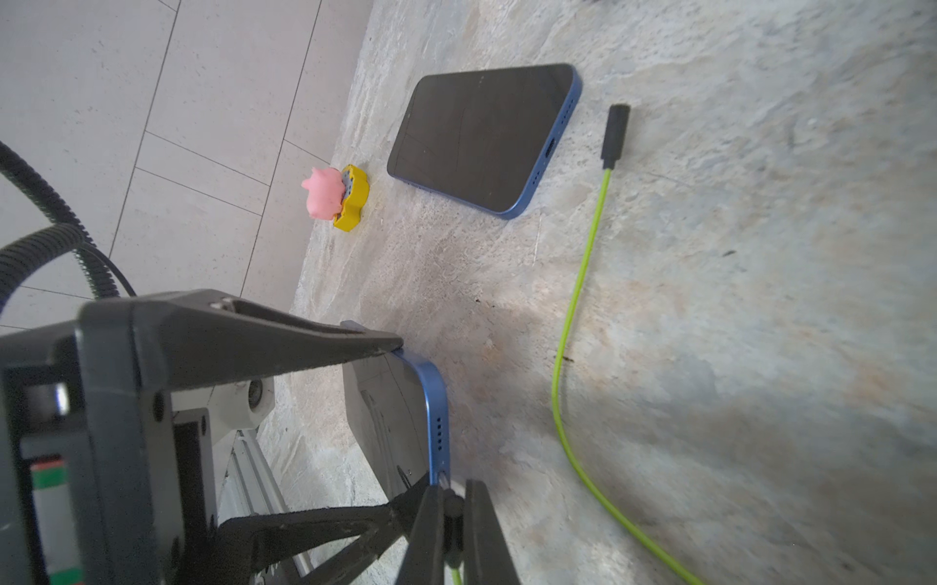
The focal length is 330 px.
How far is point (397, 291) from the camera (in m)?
0.235
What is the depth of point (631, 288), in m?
0.121
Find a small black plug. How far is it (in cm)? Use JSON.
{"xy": [616, 125], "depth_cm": 12.2}
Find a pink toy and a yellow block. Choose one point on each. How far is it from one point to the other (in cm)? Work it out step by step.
Pink toy: pixel (327, 187), depth: about 29.3 cm
Yellow block: pixel (346, 220), depth: about 30.5 cm
Offset in the image plane: about 2.8 cm
Depth offset = 30.5 - 29.3 = 1.2 cm
Total distance = sqrt(offset in the image plane^2 + depth offset^2) = sqrt(2.8^2 + 1.2^2) = 3.0 cm
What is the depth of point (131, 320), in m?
0.080
